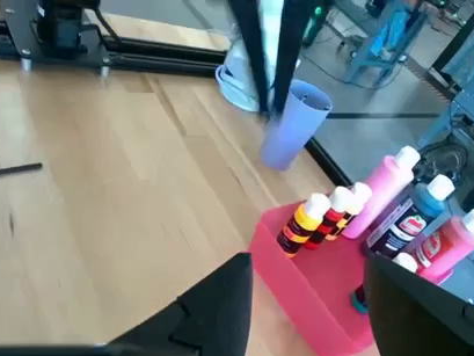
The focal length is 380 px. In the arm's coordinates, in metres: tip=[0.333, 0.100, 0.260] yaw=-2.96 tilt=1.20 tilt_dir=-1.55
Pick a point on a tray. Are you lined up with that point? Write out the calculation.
Tray: pixel (314, 295)
Spot straight below the gripper: below the image
Offset right in the image ≈ 0.124 m
Offset up in the image ≈ 0.155 m
Image right, in the arm's axes = (cos(yaw), sin(yaw)) = (cos(-2.96), sin(-2.96)) = (-0.984, -0.181)
Image up, in the arm's axes = (-sin(yaw), cos(yaw)) = (0.181, -0.984)
Move = offset right · image right + offset up · image up = 0.124 · (-0.984, -0.181) + 0.155 · (0.181, -0.984) = (-0.094, -0.175) m
Target = tip + move = (0.333, 0.100) + (-0.094, -0.175) = (0.239, -0.075) m
Distance to move = √((-0.094)² + (-0.175)²) = 0.199 m
Lined up (within 0.02 m)? 0.199 ≥ 0.02, so no
